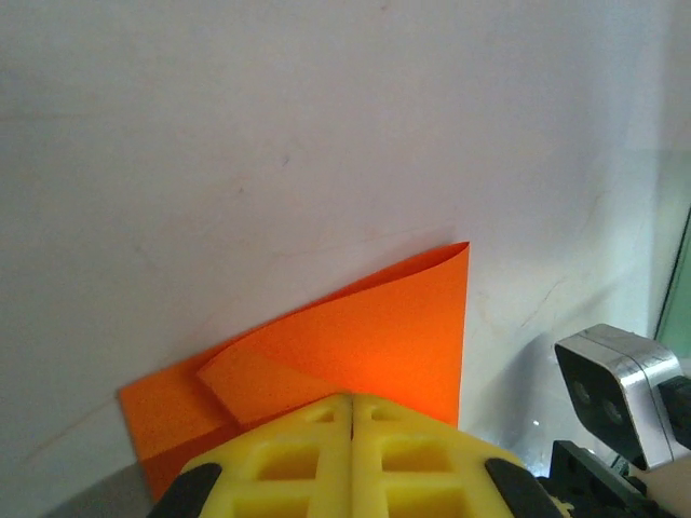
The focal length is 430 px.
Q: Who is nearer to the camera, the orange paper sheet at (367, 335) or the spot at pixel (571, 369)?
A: the orange paper sheet at (367, 335)
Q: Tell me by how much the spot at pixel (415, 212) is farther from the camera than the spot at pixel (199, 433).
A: 3.3 cm
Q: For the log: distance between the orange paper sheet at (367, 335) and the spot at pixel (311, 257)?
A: 2.6 cm
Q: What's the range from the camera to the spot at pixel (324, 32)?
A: 8.2 cm
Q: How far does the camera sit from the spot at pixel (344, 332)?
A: 10.0 cm
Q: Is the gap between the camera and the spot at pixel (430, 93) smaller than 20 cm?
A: yes
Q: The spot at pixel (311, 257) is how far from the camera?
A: 9.2 cm
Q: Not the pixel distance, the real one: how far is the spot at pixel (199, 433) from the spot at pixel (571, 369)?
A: 15.3 cm
